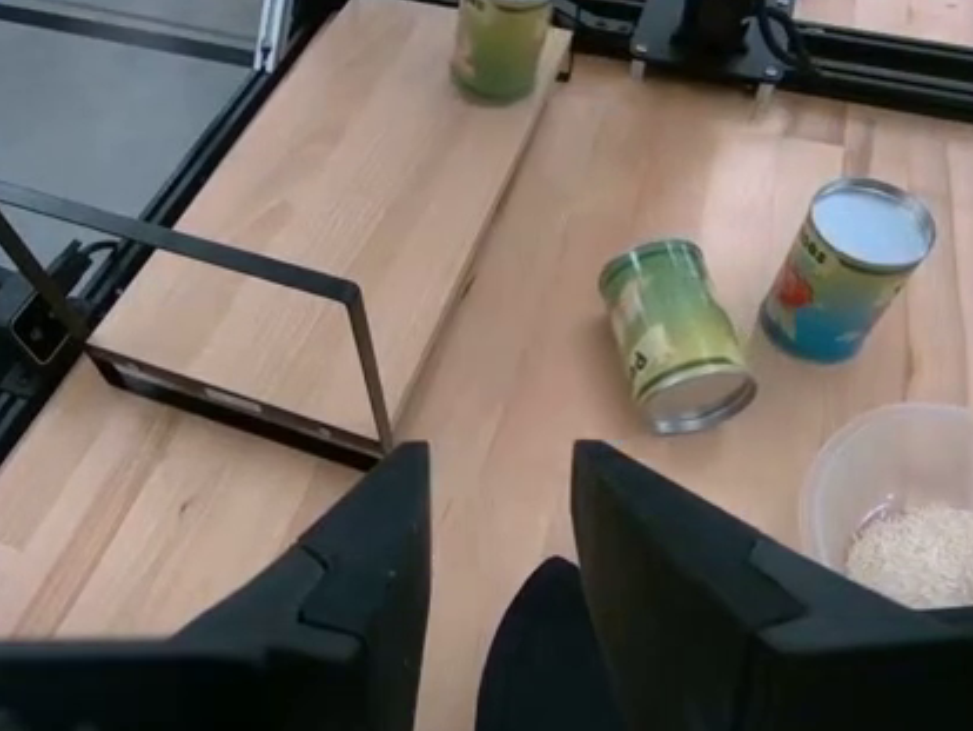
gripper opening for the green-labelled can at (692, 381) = 6.4 cm
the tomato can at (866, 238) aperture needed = 6.0 cm
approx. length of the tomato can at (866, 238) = 11.3 cm
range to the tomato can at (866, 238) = 41.7 cm
